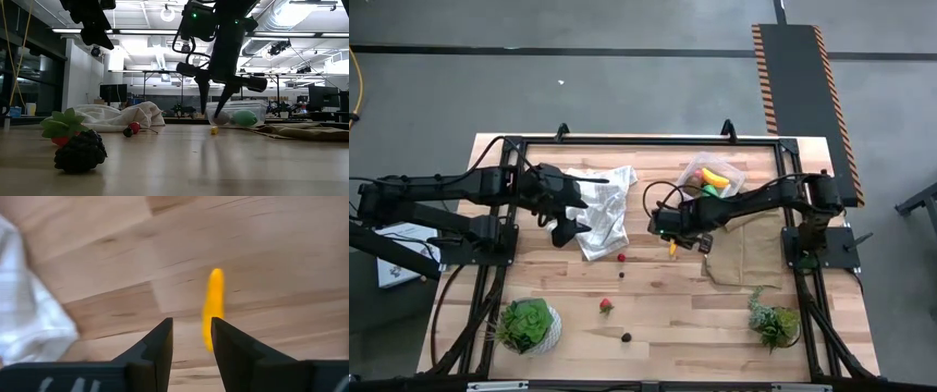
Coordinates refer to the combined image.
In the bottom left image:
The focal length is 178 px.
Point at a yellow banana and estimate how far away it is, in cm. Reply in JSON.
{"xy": [212, 306], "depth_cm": 13.2}
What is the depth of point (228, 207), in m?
0.12
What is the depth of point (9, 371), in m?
0.04
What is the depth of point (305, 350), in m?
0.13
